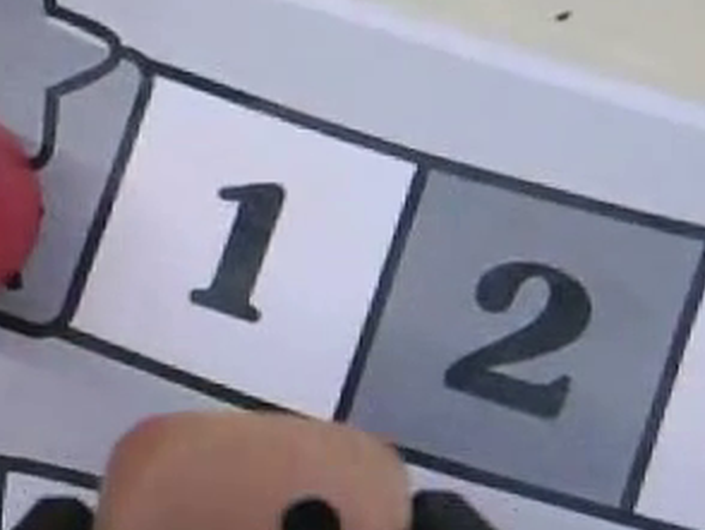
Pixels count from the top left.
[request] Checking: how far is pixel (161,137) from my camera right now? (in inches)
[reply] approximately 7.6 inches
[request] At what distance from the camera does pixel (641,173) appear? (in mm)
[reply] approximately 195 millimetres
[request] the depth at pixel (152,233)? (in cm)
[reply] approximately 19.1 centimetres
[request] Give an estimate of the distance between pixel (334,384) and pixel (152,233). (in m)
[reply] approximately 0.039 metres
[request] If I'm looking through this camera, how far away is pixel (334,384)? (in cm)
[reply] approximately 19.0 centimetres
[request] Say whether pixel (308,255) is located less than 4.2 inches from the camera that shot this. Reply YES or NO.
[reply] NO
